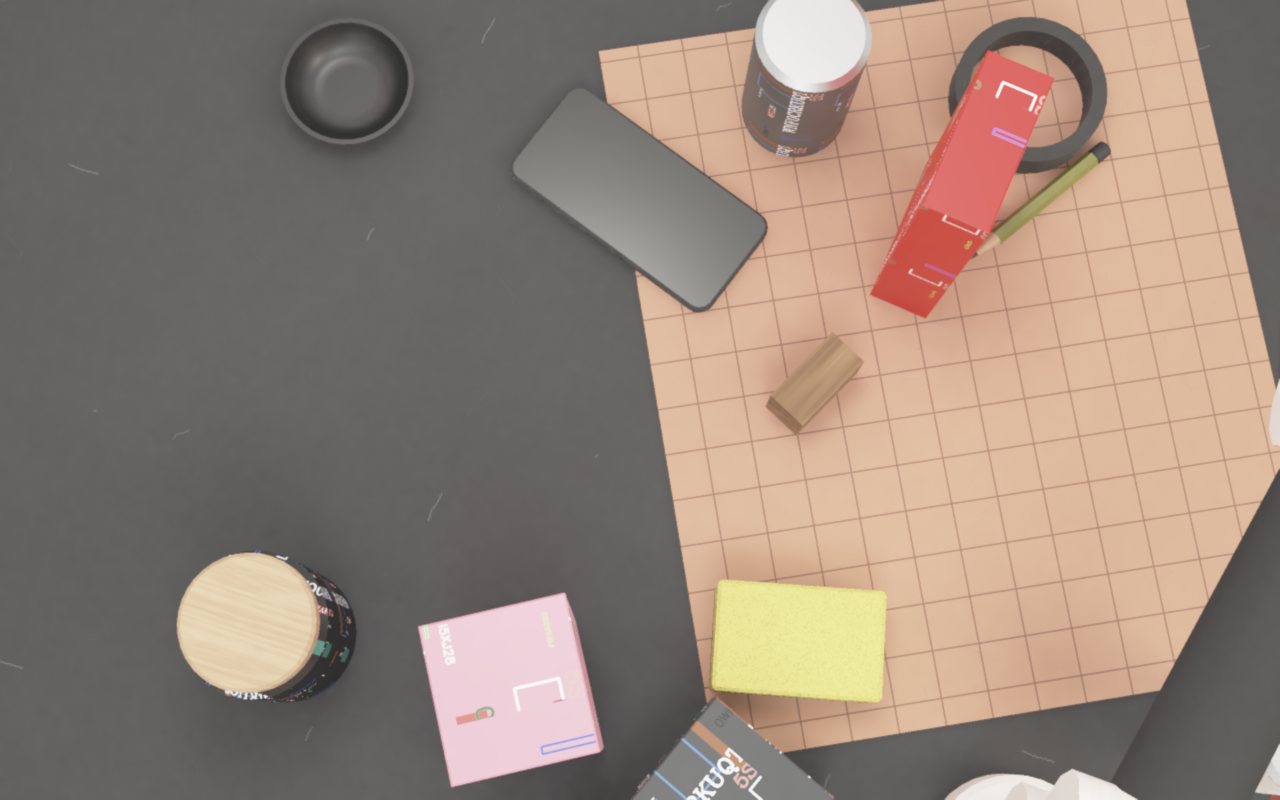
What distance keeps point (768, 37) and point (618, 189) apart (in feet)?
0.496

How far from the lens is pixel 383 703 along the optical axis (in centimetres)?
103.4

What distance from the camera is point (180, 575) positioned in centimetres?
104.6

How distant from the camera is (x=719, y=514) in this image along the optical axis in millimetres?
1055

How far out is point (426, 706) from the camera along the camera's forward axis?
103.4 centimetres

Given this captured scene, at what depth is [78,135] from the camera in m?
1.097

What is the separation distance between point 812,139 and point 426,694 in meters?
0.406

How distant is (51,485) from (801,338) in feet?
1.522

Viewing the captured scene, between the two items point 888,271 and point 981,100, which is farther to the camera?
point 888,271

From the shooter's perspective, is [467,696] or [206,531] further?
[206,531]

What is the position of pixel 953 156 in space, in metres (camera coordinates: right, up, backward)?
(0.161, 0.125, -0.900)

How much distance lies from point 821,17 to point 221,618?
1.529ft

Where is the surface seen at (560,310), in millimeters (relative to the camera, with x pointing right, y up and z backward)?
(-49, 55, -1079)

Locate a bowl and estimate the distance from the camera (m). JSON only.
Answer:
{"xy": [346, 81], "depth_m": 1.101}

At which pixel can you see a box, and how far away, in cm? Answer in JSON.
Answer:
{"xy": [962, 184], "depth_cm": 89.7}

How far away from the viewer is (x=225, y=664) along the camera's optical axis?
90.9 cm

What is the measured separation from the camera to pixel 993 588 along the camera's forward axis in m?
1.049

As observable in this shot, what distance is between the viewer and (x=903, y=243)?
3.163ft

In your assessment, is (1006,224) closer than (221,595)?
No
